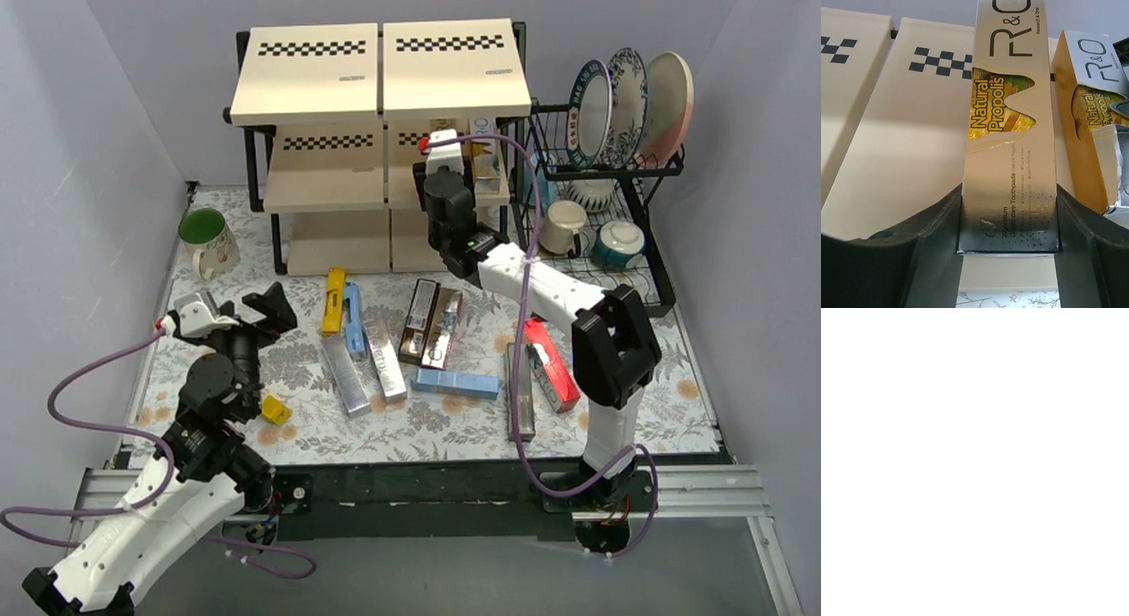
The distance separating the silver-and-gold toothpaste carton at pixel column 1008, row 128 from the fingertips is 3.7 centimetres.
